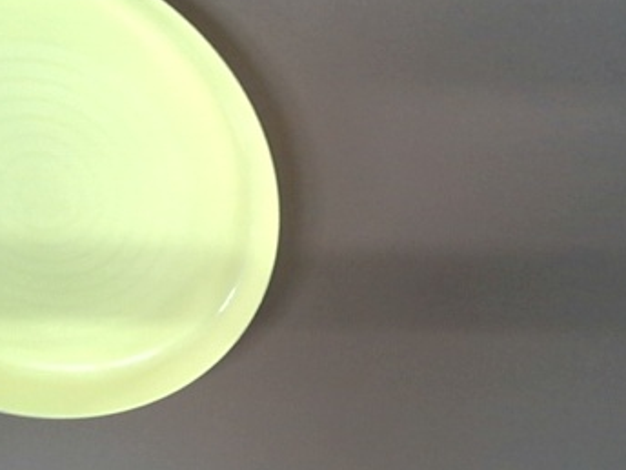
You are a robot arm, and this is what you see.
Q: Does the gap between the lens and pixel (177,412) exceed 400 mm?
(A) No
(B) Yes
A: A
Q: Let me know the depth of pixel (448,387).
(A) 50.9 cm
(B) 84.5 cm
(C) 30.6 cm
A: C
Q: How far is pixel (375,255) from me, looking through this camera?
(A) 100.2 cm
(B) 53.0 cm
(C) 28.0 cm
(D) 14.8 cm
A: C
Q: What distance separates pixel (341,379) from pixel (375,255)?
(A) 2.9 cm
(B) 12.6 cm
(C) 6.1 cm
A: C
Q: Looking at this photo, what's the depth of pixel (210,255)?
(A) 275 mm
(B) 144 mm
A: A
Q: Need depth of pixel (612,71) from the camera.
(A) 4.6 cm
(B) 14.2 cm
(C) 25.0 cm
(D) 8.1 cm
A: C
